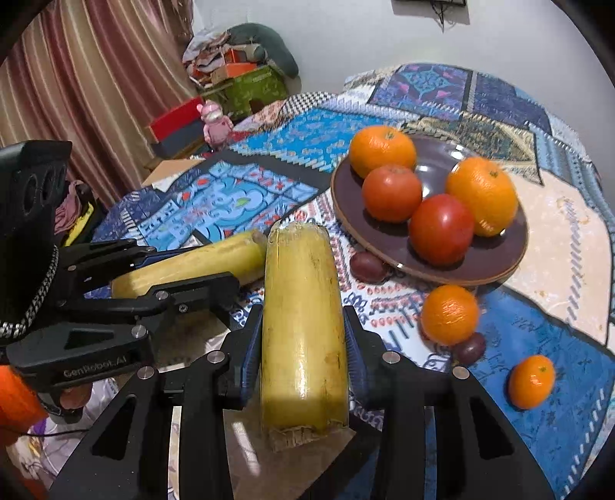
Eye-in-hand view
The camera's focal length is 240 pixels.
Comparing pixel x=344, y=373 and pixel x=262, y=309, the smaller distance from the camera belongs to pixel x=344, y=373.
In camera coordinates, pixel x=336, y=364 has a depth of 8.4 centimetres.
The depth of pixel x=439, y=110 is 35.0 centimetres.
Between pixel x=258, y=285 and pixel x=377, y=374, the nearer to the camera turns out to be pixel x=377, y=374.
